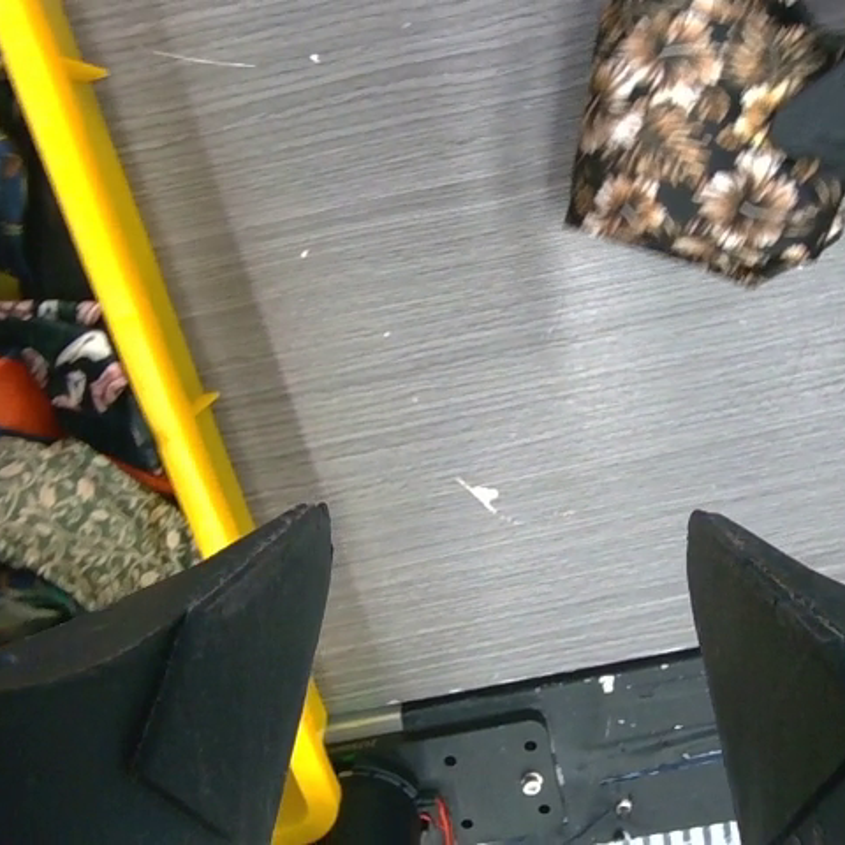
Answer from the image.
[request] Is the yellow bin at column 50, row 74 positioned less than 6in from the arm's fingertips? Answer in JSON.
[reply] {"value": false}
